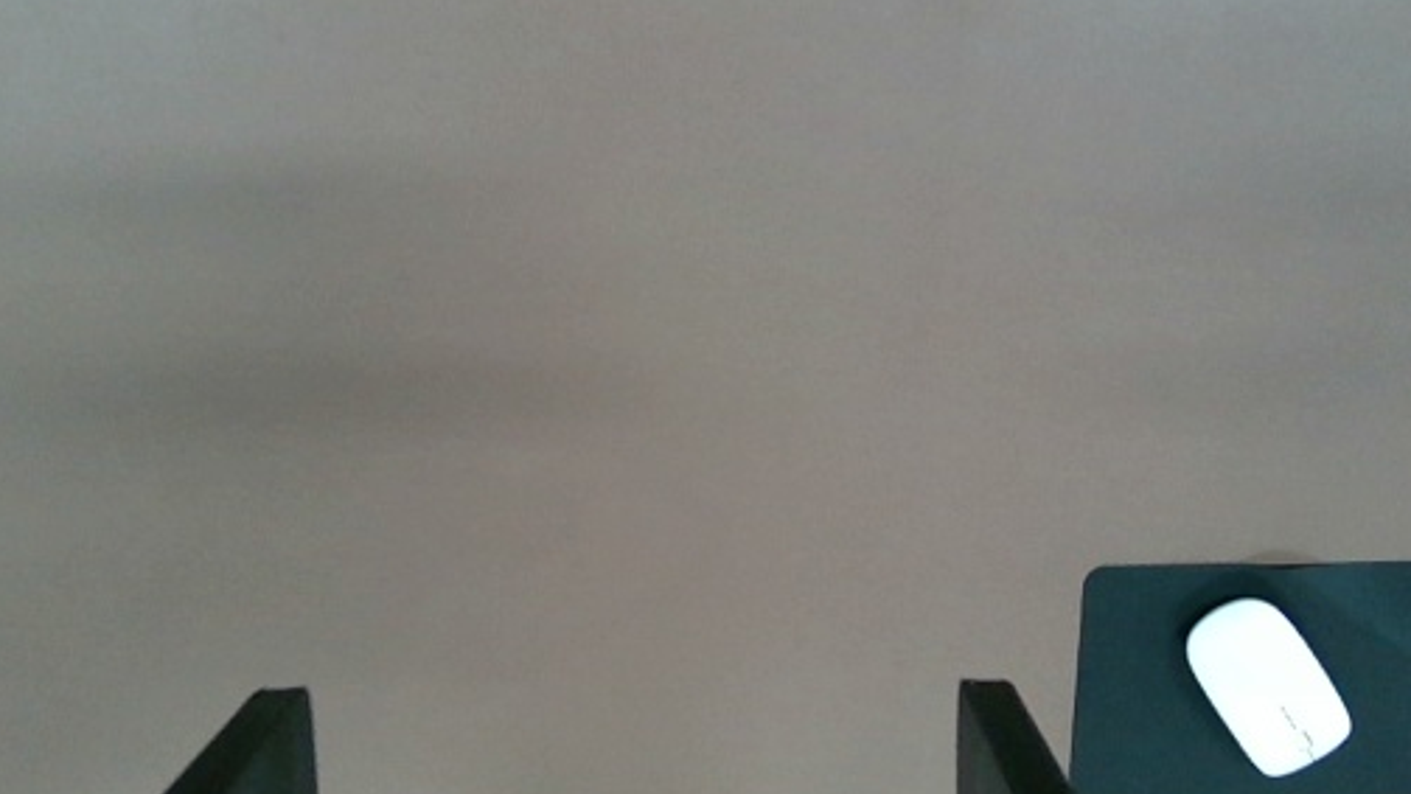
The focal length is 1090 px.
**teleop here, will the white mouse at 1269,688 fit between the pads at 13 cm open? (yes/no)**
Yes.

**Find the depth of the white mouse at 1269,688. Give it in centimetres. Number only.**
56.4

